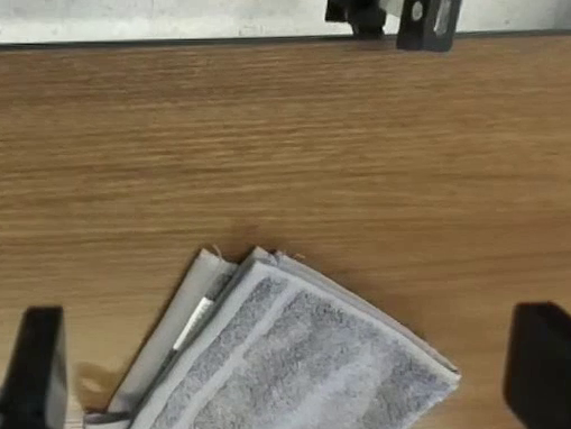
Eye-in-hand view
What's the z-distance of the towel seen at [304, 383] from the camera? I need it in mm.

That's 561 millimetres.

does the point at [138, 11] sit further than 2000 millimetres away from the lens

No

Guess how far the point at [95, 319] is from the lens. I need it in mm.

I'd estimate 503 millimetres.

